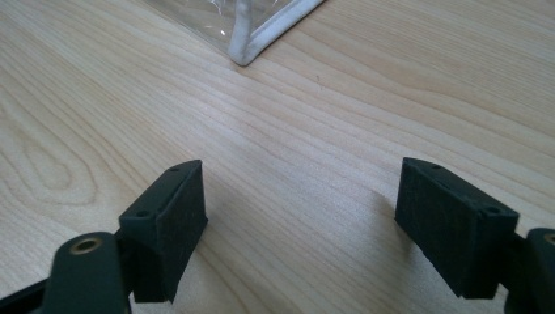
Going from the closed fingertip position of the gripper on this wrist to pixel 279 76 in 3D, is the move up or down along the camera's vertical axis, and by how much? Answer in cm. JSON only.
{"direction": "up", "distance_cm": 4.6}

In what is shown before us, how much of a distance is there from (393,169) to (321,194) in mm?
32

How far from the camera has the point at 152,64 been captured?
14.5 centimetres

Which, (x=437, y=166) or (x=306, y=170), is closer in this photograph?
(x=437, y=166)

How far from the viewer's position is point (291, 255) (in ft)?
0.32

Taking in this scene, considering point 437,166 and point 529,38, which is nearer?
point 437,166

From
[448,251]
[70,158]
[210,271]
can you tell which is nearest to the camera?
[448,251]

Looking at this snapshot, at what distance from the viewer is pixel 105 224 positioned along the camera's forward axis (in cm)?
10.4

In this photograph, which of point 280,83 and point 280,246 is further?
point 280,83

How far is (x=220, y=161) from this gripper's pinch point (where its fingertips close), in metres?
0.03

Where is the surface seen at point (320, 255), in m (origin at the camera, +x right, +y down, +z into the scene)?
(0.015, 0.034, 0.098)

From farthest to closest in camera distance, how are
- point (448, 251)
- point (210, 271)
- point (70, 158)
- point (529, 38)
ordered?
point (529, 38)
point (70, 158)
point (210, 271)
point (448, 251)

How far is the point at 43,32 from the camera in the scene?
0.16 meters

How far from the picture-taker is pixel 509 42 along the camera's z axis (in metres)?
0.15

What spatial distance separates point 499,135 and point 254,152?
4.18 inches

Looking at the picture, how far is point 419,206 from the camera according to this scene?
0.08m

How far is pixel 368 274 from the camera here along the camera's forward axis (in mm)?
95

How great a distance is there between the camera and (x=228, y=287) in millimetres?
94

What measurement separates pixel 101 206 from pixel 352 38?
0.14 metres

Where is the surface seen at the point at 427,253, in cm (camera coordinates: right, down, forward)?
(4.1, 2.6, 7.7)

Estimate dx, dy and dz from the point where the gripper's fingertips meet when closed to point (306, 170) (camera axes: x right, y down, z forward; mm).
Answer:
(3, -1, 2)

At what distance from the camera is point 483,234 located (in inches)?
2.36

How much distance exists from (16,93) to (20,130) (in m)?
0.02

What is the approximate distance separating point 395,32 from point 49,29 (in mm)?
195

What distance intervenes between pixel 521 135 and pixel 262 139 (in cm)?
11.2

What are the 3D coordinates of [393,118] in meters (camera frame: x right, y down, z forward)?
(0.052, -0.017, 0.127)

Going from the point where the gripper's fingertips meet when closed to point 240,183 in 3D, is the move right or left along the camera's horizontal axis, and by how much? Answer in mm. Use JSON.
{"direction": "left", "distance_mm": 23}
